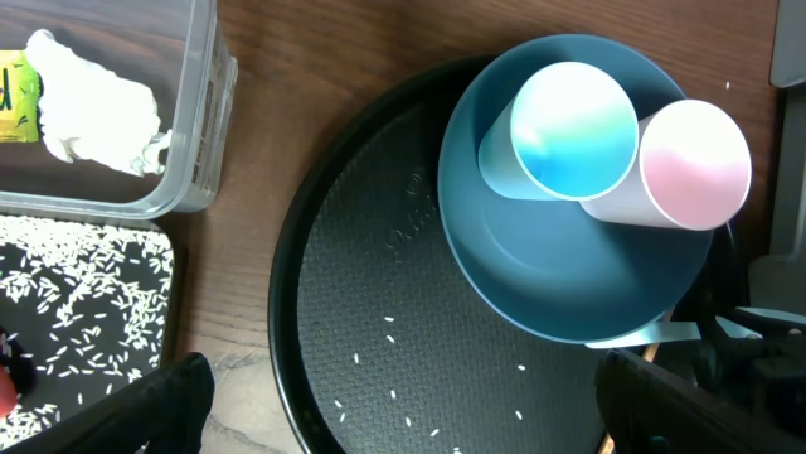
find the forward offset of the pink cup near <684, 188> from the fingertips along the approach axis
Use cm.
Around 15.0 cm forward.
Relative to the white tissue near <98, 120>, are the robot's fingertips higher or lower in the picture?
The robot's fingertips are lower in the picture.
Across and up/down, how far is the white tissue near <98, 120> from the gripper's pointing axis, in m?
The in-plane displacement from the gripper axis to the white tissue near <98, 120> amounts to 0.177 m to the left and 0.025 m up.
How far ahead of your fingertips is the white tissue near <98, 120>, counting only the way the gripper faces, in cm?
Around 16.6 cm to go.
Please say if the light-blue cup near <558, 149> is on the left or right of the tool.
I'd say right.
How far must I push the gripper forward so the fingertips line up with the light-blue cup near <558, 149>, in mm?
Around 197 mm forward.
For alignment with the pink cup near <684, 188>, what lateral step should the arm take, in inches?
6.4 in to the right to line up with the pink cup near <684, 188>.
